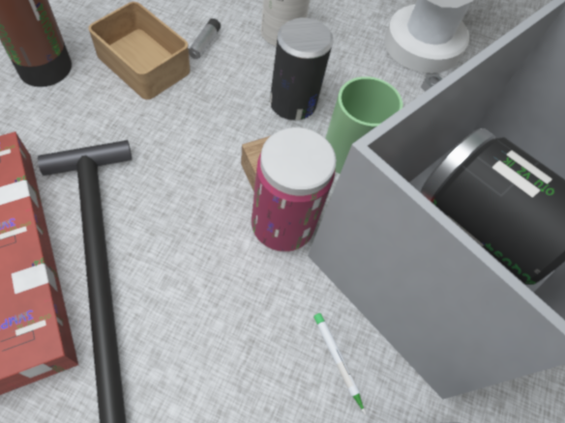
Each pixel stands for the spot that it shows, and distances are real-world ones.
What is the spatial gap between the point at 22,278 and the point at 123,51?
376 millimetres

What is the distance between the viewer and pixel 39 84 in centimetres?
62.7

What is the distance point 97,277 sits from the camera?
490 mm

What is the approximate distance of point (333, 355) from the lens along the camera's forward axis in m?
0.500

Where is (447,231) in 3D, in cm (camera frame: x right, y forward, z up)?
(11.2, 33.8, -1.4)

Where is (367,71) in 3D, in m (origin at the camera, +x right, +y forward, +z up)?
(0.122, 0.705, 0.205)

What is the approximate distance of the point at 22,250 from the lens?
0.467 meters

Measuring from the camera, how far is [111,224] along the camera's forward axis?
54.7cm

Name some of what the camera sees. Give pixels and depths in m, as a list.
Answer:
- hammer (97, 269): 0.493 m
- battery (204, 39): 0.678 m
- bin (140, 49): 0.679 m

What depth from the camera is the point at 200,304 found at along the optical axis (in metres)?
0.515

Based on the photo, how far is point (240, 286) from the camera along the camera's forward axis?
0.530 metres

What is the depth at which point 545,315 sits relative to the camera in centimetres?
31.6

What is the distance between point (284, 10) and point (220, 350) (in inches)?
17.93
